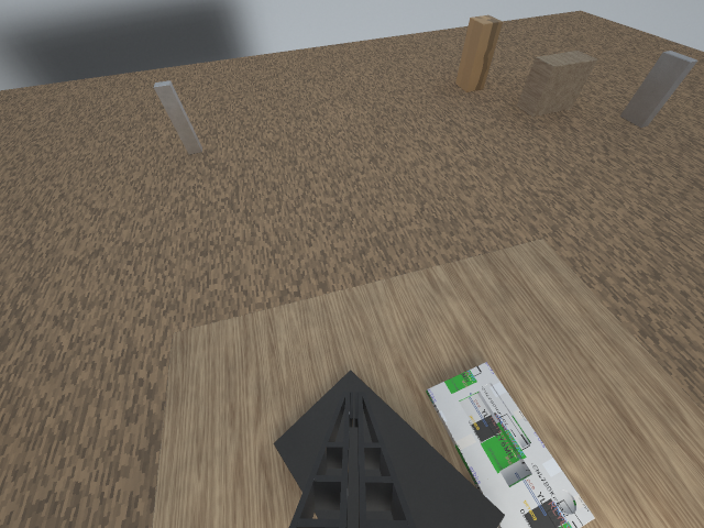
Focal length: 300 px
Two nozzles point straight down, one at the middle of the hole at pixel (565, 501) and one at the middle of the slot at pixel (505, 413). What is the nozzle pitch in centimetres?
11 centimetres

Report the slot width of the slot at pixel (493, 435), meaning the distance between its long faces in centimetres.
4 centimetres

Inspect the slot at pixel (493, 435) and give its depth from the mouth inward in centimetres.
1 centimetre

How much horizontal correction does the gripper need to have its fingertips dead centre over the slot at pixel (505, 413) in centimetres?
21 centimetres

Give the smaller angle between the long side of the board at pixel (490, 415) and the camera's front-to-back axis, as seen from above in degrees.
19 degrees

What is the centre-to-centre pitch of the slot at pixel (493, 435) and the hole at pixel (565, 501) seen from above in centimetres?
10 centimetres

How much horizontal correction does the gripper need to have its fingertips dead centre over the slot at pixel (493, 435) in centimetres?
18 centimetres

